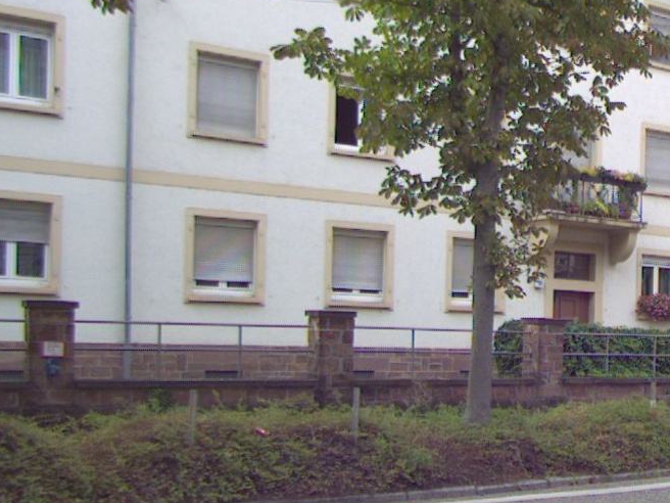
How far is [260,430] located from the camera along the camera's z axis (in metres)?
9.53

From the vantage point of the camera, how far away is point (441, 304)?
21957 millimetres

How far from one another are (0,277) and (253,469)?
36.0 ft

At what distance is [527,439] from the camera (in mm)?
10523

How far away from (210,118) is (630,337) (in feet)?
29.5

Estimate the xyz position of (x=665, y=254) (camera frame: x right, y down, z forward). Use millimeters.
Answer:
(8272, -16, 24490)

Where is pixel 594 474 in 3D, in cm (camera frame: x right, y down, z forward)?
(265, 221, 1001)

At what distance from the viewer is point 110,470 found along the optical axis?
8796 mm

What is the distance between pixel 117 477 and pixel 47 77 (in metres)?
12.1

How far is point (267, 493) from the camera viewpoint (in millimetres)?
8962

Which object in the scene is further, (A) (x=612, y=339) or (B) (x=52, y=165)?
(B) (x=52, y=165)

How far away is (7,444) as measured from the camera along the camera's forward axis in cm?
879

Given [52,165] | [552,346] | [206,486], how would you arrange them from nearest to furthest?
1. [206,486]
2. [552,346]
3. [52,165]

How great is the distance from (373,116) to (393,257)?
35.6 ft

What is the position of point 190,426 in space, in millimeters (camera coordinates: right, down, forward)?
(-1243, 1507, 9405)

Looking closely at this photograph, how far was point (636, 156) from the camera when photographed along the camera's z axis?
24.1m

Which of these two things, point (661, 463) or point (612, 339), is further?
point (612, 339)

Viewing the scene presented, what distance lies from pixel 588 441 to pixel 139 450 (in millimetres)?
4679

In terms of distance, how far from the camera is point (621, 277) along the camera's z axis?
2380 centimetres

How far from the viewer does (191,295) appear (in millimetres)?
20067

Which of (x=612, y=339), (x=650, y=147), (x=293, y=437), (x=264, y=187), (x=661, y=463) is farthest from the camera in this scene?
(x=650, y=147)

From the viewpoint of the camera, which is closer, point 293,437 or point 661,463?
point 293,437

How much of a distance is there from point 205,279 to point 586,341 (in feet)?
24.8
